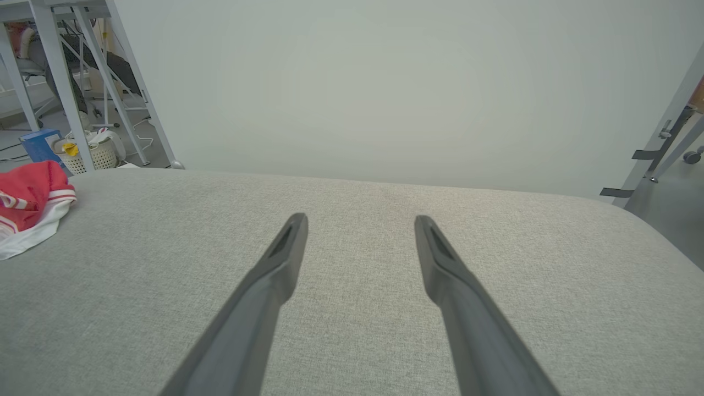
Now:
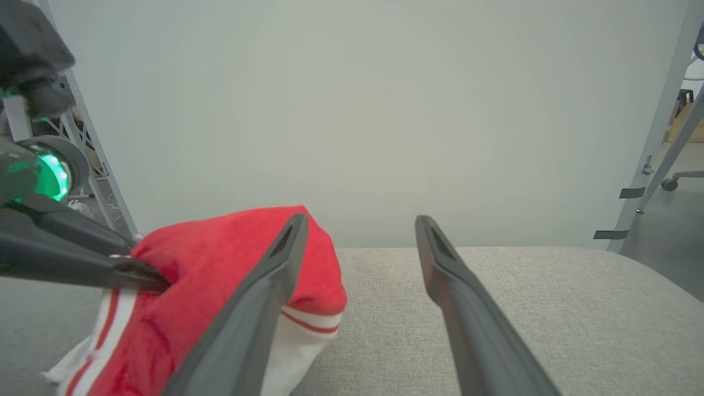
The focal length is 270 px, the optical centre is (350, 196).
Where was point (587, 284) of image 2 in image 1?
[582, 224]
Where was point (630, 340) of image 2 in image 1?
[608, 266]
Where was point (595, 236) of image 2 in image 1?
[601, 193]
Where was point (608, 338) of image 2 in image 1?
[590, 263]
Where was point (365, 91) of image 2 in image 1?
[402, 33]
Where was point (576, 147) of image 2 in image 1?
[599, 105]
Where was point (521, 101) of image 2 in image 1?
[555, 54]
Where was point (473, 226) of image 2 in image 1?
[488, 175]
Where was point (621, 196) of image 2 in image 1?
[634, 156]
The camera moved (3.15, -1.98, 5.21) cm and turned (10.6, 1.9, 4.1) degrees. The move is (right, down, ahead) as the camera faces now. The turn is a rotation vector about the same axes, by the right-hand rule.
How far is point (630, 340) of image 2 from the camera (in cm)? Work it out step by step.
In image 1: (608, 266)
Lens distortion: too large to triangulate
Depth: about 23.1 cm
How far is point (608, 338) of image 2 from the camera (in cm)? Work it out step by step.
In image 1: (590, 263)
Lens distortion: too large to triangulate
Depth: about 23.4 cm
